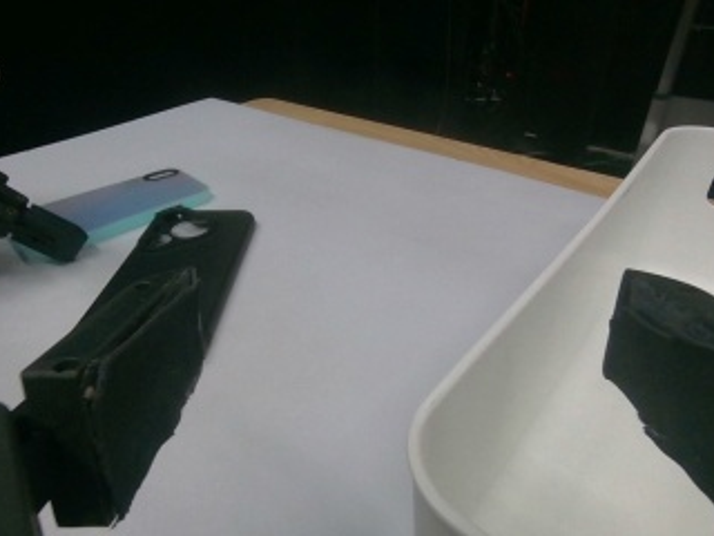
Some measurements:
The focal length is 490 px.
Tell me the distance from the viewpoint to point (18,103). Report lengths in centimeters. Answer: Roughly 97.8 cm
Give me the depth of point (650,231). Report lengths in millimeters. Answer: Roughly 274 mm
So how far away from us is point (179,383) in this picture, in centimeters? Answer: Roughly 8.4 cm
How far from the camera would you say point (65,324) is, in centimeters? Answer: Roughly 28.6 cm
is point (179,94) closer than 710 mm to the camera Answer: No
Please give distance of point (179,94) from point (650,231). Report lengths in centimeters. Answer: Roughly 131.1 cm
